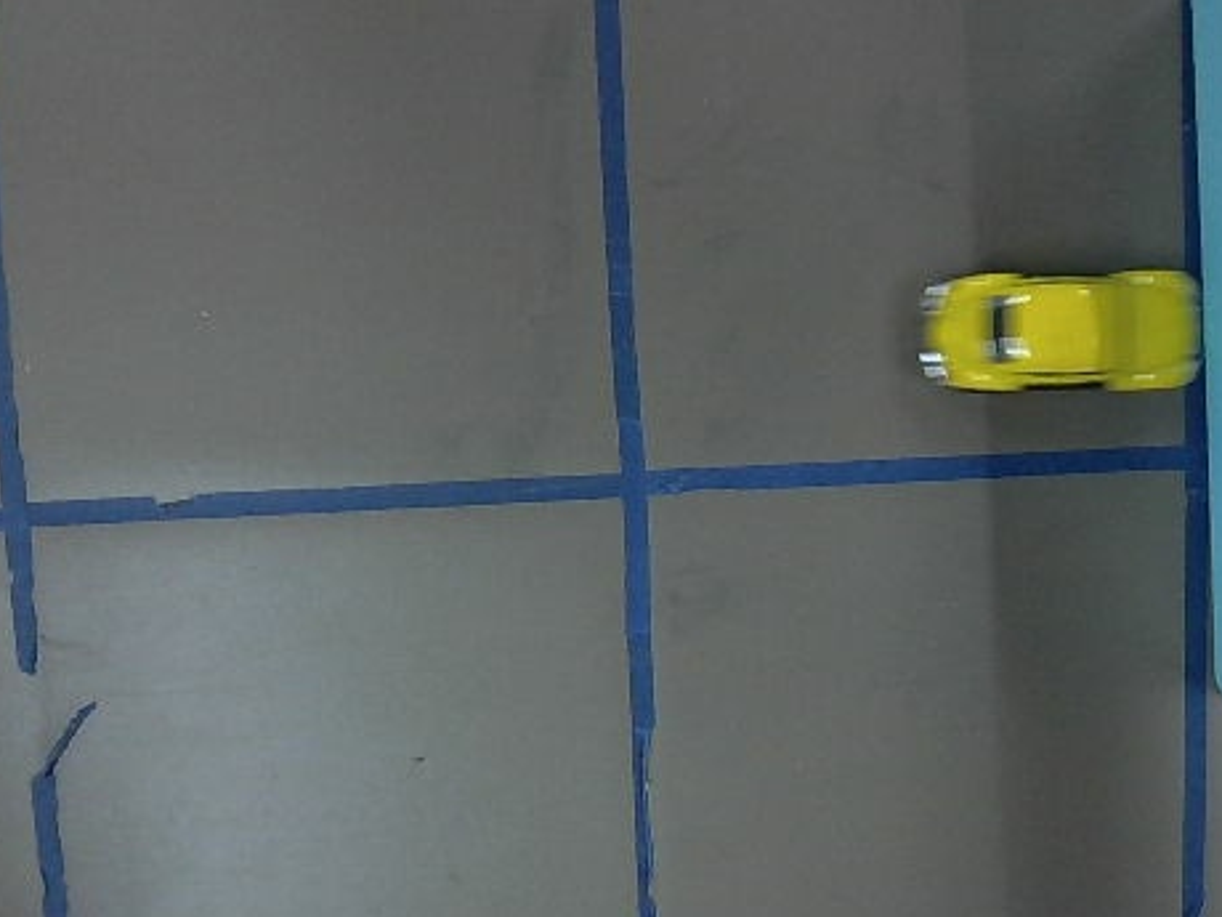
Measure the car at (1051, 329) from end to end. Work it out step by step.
Physical span ≈ 10.9 cm
Opposite edges: (925, 329), (1196, 329)
Apparent span = 1196 - 925 = 271 px
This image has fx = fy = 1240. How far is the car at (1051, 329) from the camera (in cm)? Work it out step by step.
Distance from the camera = focal length × physical span / apparent span = 1240 × 10.9 / 271 = 49.9 cm
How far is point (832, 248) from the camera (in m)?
0.51
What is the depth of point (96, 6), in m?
0.47
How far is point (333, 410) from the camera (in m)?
0.50
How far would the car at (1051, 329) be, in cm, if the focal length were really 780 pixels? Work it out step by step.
Distance from the camera = focal length × physical span / apparent span = 780 × 10.9 / 271 = 31.4 cm
